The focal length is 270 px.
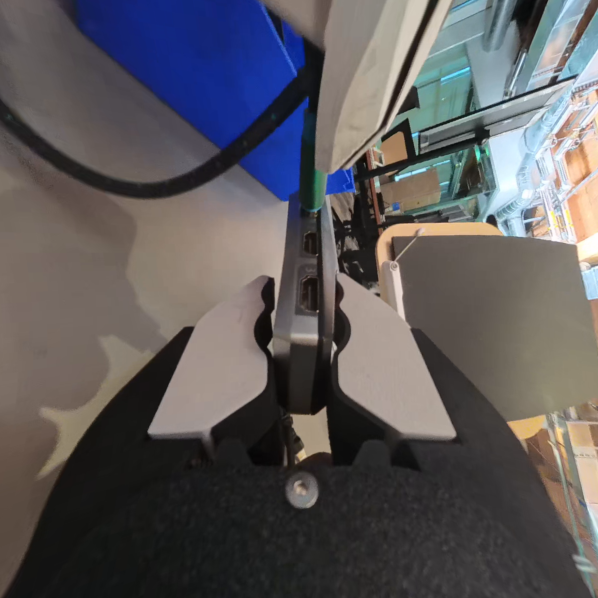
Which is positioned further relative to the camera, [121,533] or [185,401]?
[185,401]

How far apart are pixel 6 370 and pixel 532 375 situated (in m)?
0.586

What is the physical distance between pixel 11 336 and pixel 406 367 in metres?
0.152

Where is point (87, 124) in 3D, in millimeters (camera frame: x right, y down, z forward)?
(-118, -98, 156)

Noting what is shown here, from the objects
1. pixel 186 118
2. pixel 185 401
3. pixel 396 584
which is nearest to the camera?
pixel 396 584

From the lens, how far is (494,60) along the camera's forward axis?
184.90 inches

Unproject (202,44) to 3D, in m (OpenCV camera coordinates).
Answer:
(-0.057, -0.153, 0.166)

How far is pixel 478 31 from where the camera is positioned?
473.9cm

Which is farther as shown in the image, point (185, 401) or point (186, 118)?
point (186, 118)

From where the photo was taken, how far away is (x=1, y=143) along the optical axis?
121 millimetres

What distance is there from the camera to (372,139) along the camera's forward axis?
0.326 ft

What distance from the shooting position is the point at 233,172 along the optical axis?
0.946 feet

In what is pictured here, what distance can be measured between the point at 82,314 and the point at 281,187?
0.275 m

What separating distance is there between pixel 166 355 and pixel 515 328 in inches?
20.75

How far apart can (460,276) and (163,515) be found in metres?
0.476

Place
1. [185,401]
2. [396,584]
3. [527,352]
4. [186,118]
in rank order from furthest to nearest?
1. [527,352]
2. [186,118]
3. [185,401]
4. [396,584]

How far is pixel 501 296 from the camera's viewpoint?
17.31 inches

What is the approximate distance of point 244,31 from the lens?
15.8 cm

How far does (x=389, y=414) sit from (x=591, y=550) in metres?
7.039

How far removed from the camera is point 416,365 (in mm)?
79

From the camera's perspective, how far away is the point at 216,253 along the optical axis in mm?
243

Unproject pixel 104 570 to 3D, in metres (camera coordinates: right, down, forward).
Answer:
(-0.028, 0.040, 0.041)
